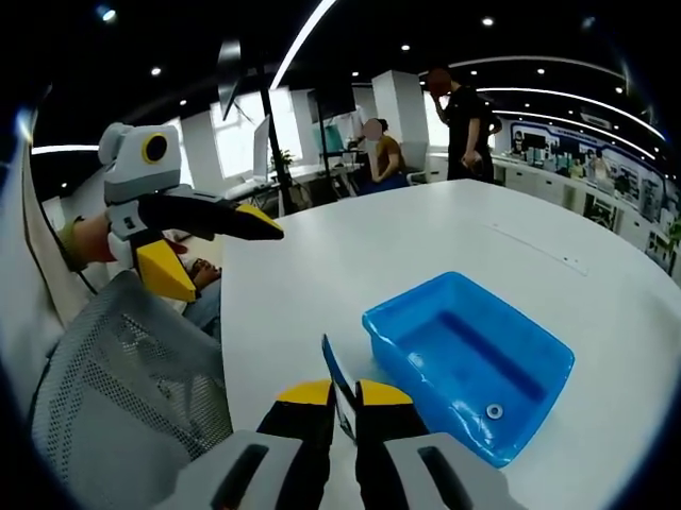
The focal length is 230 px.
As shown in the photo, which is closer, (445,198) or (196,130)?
(445,198)

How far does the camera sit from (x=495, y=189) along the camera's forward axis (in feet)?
2.494

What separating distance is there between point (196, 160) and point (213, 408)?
4487 millimetres

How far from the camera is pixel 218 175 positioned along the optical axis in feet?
11.282

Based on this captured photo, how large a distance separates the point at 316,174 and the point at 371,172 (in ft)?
1.956

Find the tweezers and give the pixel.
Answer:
[338,386]

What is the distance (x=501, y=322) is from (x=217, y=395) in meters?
0.300

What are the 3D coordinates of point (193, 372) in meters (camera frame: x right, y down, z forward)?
(-0.162, 0.109, 0.185)

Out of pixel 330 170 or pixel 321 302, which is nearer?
pixel 321 302

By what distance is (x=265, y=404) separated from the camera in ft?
0.571

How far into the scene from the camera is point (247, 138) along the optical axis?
3362 millimetres

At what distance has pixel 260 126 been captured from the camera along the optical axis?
70.0 cm

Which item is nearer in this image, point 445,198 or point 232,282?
point 232,282

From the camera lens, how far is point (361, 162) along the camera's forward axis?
231.0 centimetres

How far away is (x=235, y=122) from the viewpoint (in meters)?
3.120

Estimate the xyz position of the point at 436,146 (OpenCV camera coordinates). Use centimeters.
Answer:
(211.6, -286.3, 420.7)

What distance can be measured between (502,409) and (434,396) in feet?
0.277

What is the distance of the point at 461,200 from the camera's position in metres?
0.636
